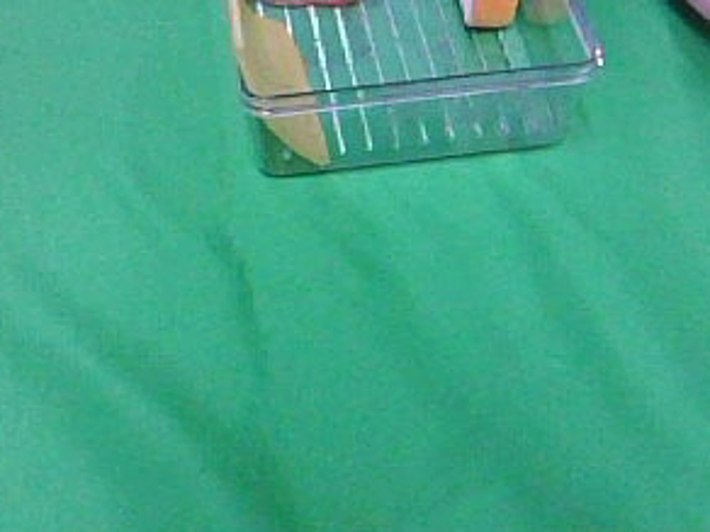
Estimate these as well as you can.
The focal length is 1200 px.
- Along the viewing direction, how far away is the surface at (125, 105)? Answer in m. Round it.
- about 0.48 m
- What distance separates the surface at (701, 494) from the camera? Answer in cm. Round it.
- about 39 cm
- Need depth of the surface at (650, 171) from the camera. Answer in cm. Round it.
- about 47 cm
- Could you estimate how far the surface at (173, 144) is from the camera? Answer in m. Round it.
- about 0.47 m
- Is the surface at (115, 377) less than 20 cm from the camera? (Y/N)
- N
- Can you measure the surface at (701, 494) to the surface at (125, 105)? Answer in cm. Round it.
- about 26 cm
